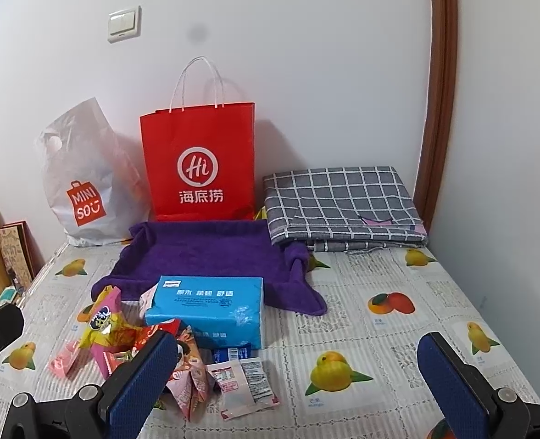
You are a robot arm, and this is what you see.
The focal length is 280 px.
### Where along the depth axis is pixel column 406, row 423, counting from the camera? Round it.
9 in.

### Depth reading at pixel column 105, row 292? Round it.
14 in.

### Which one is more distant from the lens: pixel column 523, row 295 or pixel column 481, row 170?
Pixel column 481, row 170.

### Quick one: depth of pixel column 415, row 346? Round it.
13 in.

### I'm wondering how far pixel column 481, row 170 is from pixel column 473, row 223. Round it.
5 in.

